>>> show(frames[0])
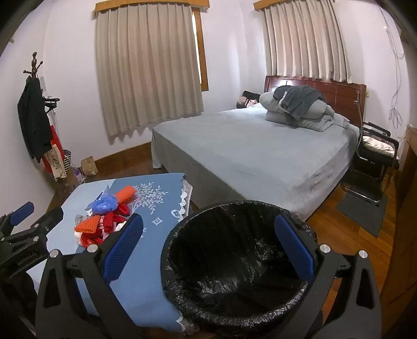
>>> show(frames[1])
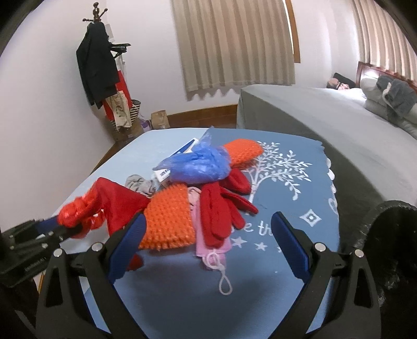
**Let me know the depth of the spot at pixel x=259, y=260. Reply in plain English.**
The camera is separated from the spot at pixel x=259, y=260 by 16 centimeters.

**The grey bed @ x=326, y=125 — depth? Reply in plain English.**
Relative to the camera, the grey bed @ x=326, y=125 sits at a depth of 54 centimeters.

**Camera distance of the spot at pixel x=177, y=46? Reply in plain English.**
The range from the camera to the spot at pixel x=177, y=46 is 151 centimeters.

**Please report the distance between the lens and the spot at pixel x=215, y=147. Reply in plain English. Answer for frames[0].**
Seen from the camera, the spot at pixel x=215, y=147 lies at a depth of 97 centimeters.

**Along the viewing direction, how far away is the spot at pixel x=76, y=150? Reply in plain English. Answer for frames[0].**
The spot at pixel x=76, y=150 appears at a camera distance of 170 centimeters.

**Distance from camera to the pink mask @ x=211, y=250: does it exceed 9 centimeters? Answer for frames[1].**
Yes.

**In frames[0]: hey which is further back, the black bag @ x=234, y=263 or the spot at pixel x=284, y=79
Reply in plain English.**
Of the black bag @ x=234, y=263 and the spot at pixel x=284, y=79, the camera is farther from the spot at pixel x=284, y=79.

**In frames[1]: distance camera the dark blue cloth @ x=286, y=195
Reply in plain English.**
Seen from the camera, the dark blue cloth @ x=286, y=195 lies at a depth of 23 centimeters.

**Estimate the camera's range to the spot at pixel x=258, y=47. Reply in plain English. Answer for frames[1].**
The camera sees the spot at pixel x=258, y=47 at a depth of 152 centimeters.

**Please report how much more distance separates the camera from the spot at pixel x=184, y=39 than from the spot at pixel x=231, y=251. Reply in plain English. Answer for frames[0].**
The additional distance from the camera to the spot at pixel x=184, y=39, beyond the spot at pixel x=231, y=251, is 139 centimeters.

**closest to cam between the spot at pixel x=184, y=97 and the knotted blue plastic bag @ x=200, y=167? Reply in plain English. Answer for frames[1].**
In the depth comparison of the spot at pixel x=184, y=97 and the knotted blue plastic bag @ x=200, y=167, the closer one is the knotted blue plastic bag @ x=200, y=167.

